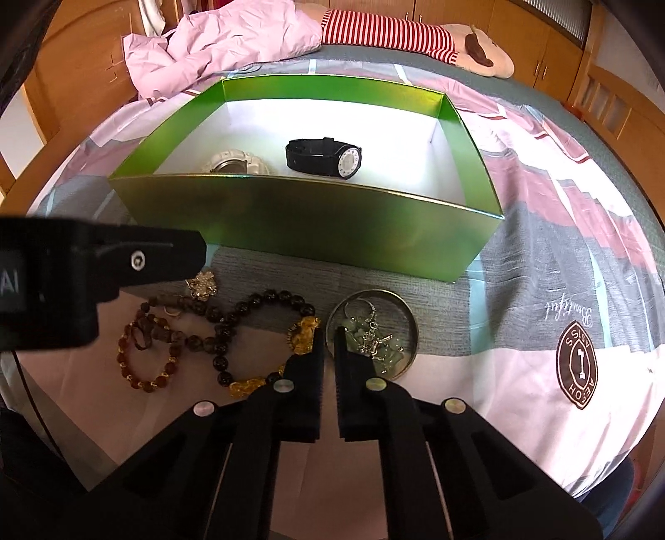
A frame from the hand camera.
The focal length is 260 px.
Comparing the silver flower brooch near column 203, row 285 with the white watch near column 233, row 164, the object at greater depth is the white watch.
The black watch near column 324, row 158 lies at roughly 0.204m from the camera.
From the lens, the green box near column 290, row 219 is about 0.149m away.
distance from the green box near column 290, row 219 to the black watch near column 324, row 158 is roughly 0.089m
Measured from the camera, the farther of the point at column 346, row 198 and the point at column 518, row 106 is the point at column 518, row 106.
